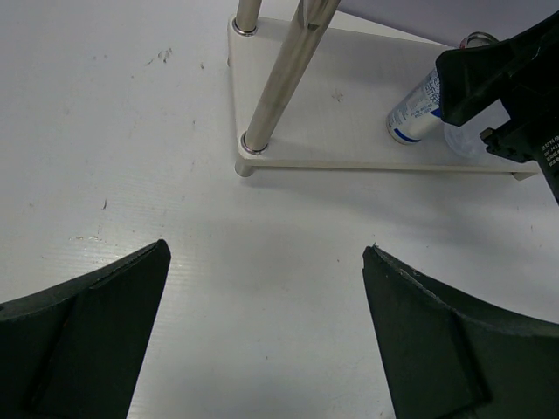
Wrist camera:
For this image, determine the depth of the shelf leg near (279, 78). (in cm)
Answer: 26.2
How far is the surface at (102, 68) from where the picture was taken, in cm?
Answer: 41.4
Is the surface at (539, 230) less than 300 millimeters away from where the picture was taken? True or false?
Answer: false
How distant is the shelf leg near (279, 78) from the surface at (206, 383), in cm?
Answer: 29.8
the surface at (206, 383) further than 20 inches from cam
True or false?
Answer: false
